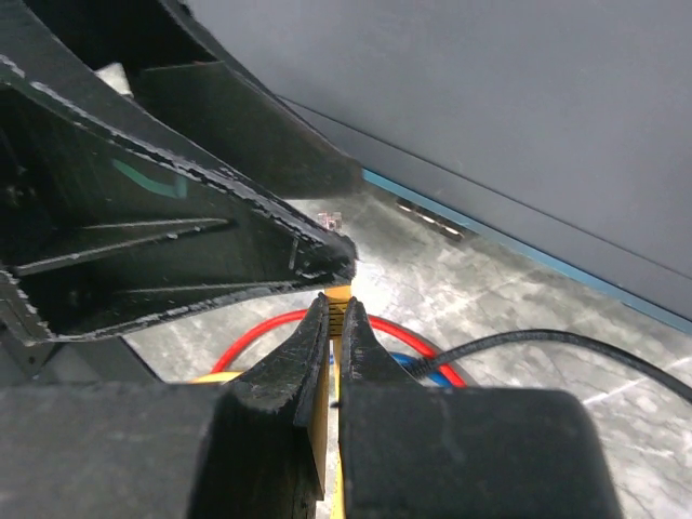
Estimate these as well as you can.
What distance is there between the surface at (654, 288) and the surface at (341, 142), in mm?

160 millimeters

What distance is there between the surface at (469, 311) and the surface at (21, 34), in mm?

223 millimeters

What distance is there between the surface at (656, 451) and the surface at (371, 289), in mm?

173 millimeters

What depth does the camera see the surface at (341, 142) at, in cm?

22.2 centimeters

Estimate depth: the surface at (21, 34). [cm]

7.9 centimeters

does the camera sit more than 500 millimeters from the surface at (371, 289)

no

